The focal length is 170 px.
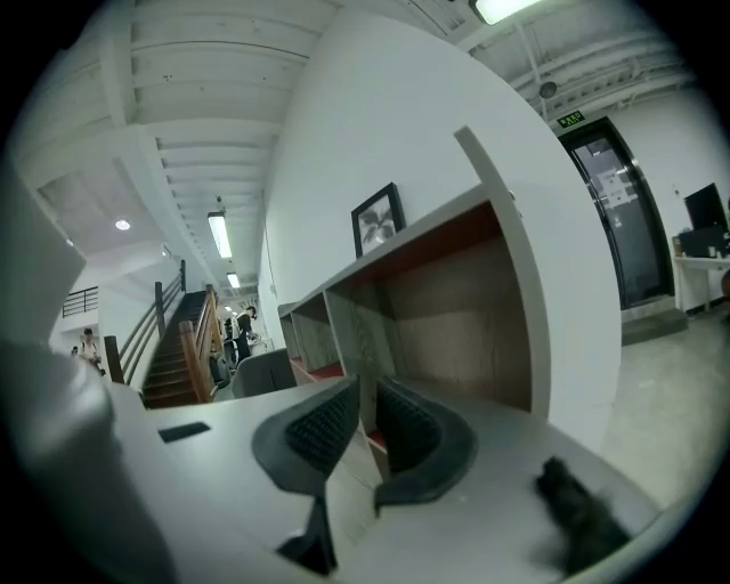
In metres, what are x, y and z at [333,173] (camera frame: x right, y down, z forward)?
(-0.102, -0.356, 0.450)

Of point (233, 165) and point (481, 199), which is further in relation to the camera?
point (233, 165)

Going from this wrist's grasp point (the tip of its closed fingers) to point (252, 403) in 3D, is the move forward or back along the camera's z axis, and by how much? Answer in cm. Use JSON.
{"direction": "back", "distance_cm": 4.6}

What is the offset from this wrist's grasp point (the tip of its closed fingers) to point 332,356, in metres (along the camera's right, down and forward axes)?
(-0.113, 0.161, 0.451)

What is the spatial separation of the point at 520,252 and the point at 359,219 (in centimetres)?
30.8

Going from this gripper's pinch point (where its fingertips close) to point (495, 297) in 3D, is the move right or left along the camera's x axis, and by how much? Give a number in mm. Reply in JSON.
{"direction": "right", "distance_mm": 169}

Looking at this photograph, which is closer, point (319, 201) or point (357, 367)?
point (357, 367)

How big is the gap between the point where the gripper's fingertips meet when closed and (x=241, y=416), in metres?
0.07

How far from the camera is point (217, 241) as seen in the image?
1838 millimetres

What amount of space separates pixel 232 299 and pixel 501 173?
5.13 metres

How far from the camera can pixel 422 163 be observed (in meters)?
0.24

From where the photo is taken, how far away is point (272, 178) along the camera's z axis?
1.24m

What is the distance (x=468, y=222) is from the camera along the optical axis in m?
0.11

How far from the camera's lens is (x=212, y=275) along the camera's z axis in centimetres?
321.7

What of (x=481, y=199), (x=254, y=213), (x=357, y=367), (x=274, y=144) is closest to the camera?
(x=481, y=199)

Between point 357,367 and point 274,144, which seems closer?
point 357,367

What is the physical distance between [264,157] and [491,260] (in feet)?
6.89

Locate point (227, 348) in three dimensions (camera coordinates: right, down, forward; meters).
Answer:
(-2.675, 1.057, 2.672)

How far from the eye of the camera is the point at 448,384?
26.2cm

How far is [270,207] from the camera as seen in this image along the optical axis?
1.36m

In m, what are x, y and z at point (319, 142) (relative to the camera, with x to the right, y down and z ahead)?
(-0.174, -0.550, 0.496)

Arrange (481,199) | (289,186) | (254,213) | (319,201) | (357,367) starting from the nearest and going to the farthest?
(481,199) → (357,367) → (319,201) → (289,186) → (254,213)

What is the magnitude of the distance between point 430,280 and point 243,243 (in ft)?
11.38

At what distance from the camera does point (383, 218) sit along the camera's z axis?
293 millimetres

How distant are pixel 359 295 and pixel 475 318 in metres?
0.19

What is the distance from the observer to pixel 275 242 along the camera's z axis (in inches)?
51.00

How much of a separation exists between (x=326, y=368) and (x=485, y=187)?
21.88 inches
